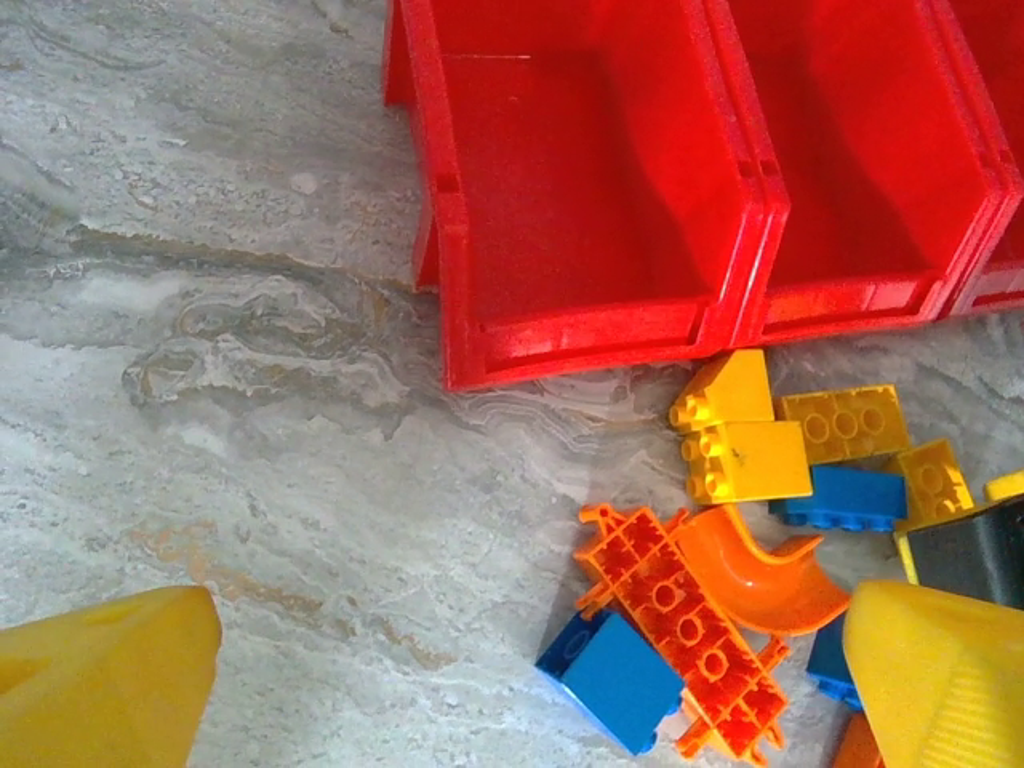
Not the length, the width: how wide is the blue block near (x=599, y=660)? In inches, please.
1.3 inches or so.

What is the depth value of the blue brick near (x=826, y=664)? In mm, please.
It's 265 millimetres away.

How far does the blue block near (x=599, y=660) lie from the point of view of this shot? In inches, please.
Approximately 8.7 inches.

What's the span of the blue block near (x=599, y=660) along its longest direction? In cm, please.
Maybe 4.7 centimetres.

